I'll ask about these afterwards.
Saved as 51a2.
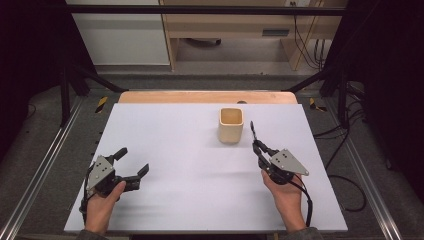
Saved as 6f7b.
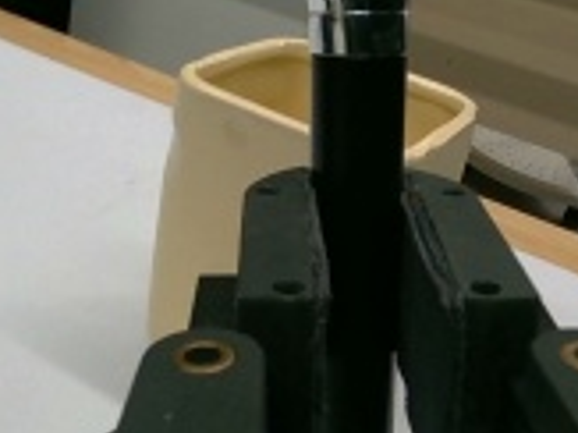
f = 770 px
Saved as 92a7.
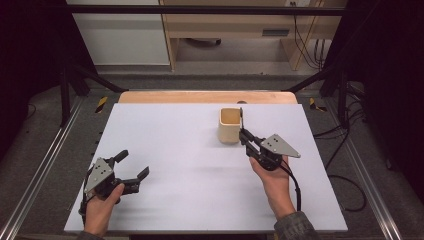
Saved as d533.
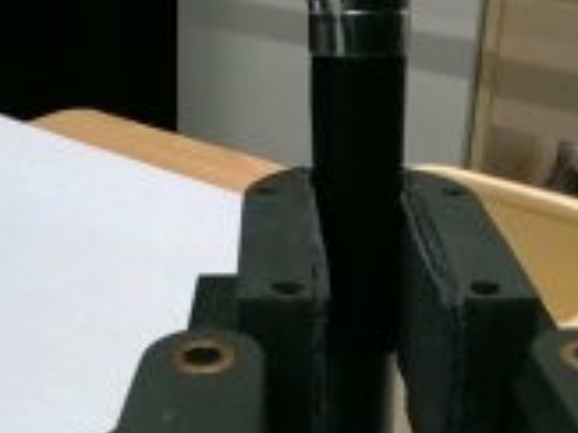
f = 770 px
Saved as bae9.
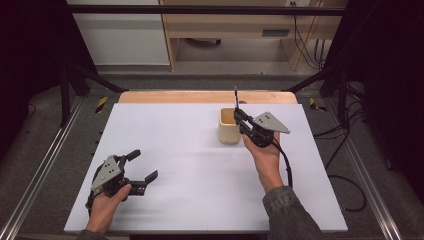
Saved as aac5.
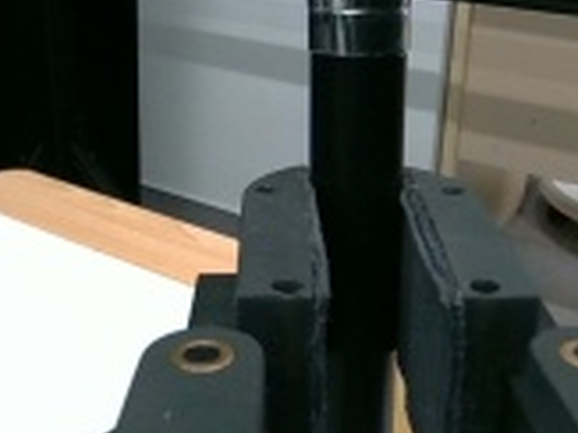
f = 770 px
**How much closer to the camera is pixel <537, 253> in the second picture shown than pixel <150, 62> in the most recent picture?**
138.0 centimeters

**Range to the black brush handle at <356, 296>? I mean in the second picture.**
~9.3 centimeters

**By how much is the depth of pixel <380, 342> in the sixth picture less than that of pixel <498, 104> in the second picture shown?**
136.7 centimeters

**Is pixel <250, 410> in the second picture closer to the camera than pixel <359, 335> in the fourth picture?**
yep

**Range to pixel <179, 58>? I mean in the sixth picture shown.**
~176.6 centimeters

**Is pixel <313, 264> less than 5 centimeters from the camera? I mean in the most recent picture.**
nope

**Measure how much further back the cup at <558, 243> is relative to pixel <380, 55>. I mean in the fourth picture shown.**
~15.7 centimeters

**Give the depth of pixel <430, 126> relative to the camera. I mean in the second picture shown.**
~26.7 centimeters

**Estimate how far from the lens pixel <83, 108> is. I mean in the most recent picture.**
~165.1 centimeters

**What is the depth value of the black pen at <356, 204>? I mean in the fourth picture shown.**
~9.0 centimeters

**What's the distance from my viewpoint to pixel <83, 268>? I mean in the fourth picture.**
~41.2 centimeters

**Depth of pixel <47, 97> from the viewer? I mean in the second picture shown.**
~47.4 centimeters

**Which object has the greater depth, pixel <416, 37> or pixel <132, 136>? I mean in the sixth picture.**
pixel <132, 136>

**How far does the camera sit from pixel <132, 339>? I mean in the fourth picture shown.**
~35.4 centimeters

